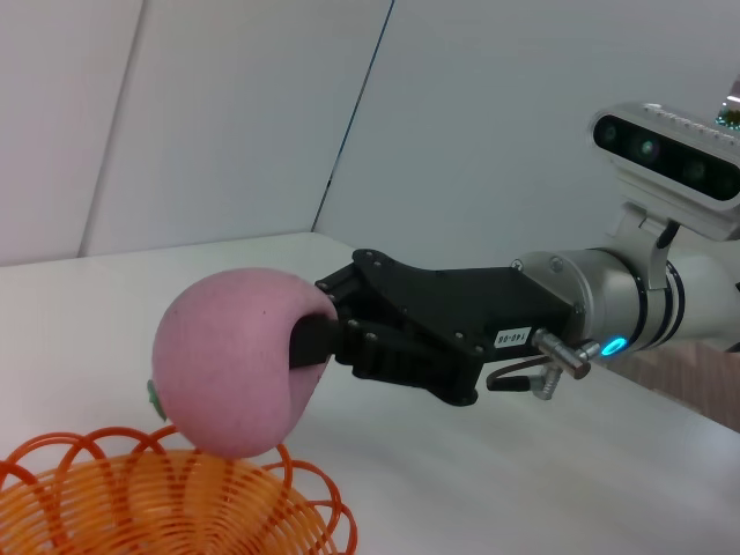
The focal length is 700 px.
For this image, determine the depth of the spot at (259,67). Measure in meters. 0.651
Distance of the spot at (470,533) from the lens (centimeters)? 39.2
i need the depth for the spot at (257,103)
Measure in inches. 26.5
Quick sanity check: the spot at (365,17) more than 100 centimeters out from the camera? no
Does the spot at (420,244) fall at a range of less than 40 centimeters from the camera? no
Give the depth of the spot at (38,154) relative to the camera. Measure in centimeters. 47.7
